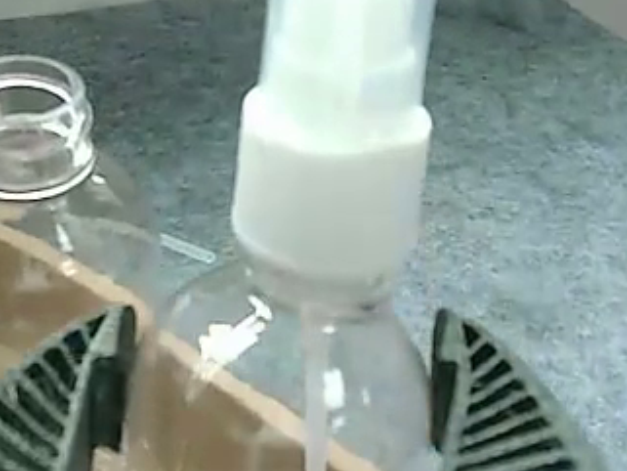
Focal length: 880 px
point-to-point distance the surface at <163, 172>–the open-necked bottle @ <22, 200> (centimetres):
16.2
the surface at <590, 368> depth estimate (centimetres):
25.2
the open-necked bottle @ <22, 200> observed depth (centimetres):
13.0
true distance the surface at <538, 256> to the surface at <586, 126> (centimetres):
8.7
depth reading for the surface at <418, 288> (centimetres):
26.6
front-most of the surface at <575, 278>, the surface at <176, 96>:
surface at <575, 278>
